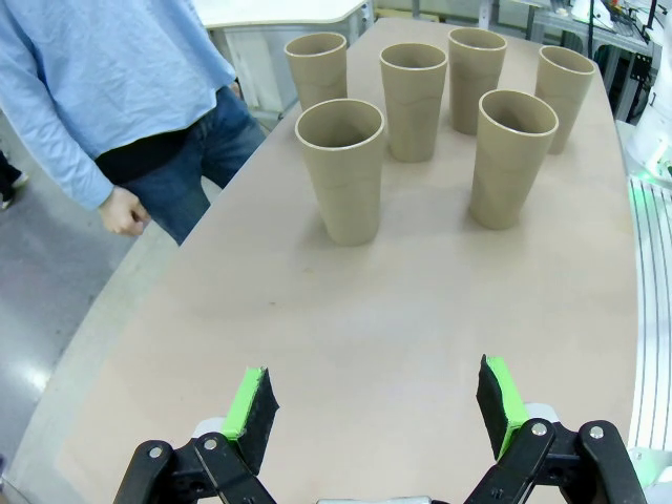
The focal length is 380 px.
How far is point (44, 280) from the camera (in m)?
1.807
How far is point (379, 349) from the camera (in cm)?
38.6
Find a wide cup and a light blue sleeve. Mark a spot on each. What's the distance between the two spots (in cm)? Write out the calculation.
Wide cup: pixel (339, 131), depth: about 41.1 cm
Light blue sleeve: pixel (26, 104), depth: about 42.5 cm
Gap in the image plane: about 50.9 cm
Depth gap = 42.5 - 41.1 = 1.4 cm
Straight-line distance = sqrt(gap in the image plane^2 + depth gap^2) = sqrt(50.9^2 + 1.4^2) = 50.9 cm
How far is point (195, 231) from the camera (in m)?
0.516
